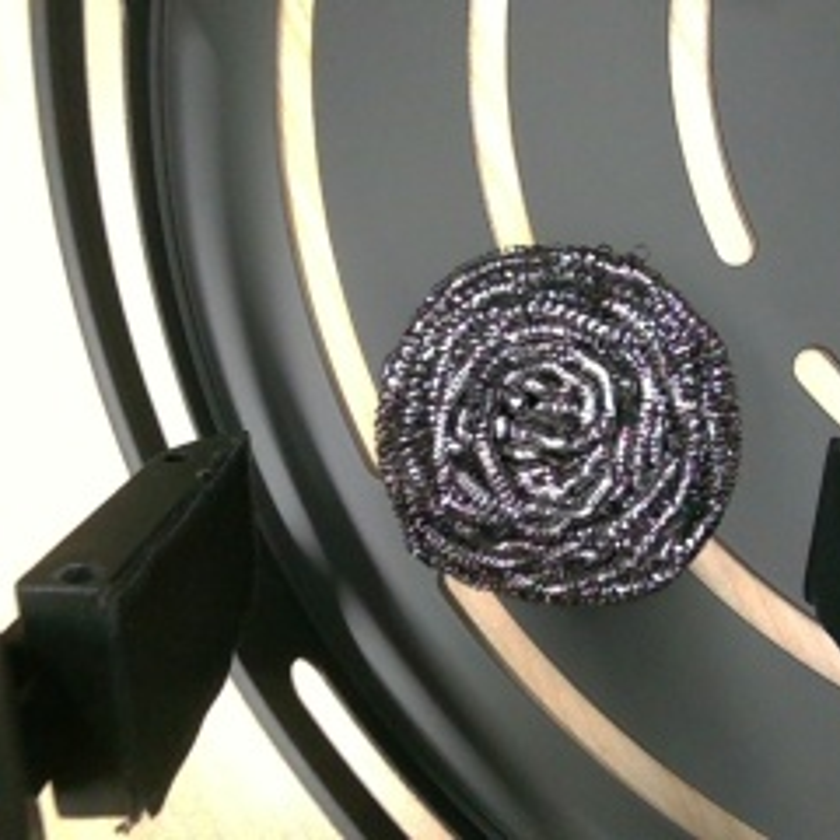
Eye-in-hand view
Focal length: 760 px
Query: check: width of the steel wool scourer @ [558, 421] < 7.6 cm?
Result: yes
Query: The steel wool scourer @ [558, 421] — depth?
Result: Somewhere near 0.115 m.
